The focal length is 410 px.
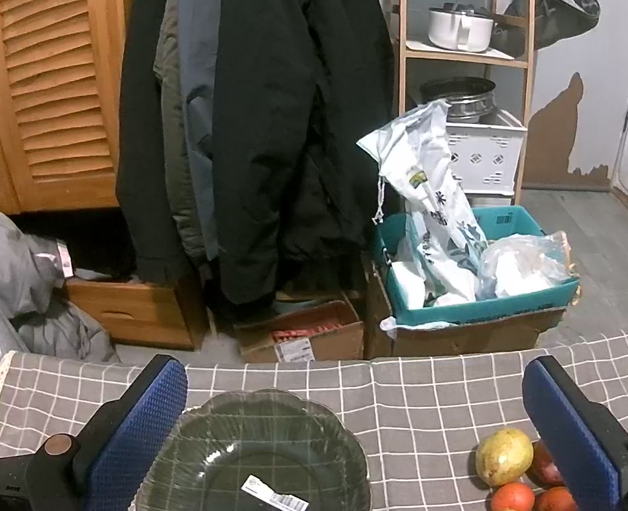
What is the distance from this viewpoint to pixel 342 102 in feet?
2.066

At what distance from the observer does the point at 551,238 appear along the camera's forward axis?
61.6 centimetres

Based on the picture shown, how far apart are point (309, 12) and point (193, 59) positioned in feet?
0.662

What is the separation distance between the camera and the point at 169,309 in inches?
36.38

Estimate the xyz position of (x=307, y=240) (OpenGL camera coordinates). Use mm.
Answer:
(-13, 29, -778)

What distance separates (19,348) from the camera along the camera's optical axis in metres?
0.542

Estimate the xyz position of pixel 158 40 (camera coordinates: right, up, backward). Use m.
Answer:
(-0.258, 0.340, -0.556)

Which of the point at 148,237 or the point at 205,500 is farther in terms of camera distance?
the point at 148,237

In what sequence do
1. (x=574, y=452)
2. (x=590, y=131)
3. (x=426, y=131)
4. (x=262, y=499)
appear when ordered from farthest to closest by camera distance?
(x=590, y=131) > (x=426, y=131) > (x=262, y=499) > (x=574, y=452)

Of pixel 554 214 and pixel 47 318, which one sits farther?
pixel 554 214

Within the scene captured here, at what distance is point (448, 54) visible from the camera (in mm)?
734

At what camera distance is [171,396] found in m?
0.103

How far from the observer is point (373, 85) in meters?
0.682

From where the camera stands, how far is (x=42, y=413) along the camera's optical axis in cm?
44.7

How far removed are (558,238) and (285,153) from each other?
480 millimetres

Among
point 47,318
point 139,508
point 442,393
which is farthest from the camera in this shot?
point 47,318

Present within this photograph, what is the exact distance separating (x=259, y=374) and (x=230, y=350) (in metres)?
0.539

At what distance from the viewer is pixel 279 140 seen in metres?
0.592

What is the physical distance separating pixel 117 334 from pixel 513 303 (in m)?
0.947

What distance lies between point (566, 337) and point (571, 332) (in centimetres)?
3.3

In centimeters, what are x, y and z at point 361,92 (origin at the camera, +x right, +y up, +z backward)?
(7.6, 27.2, -63.9)

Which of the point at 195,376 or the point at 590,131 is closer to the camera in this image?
the point at 195,376

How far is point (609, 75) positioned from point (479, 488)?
1.865 m
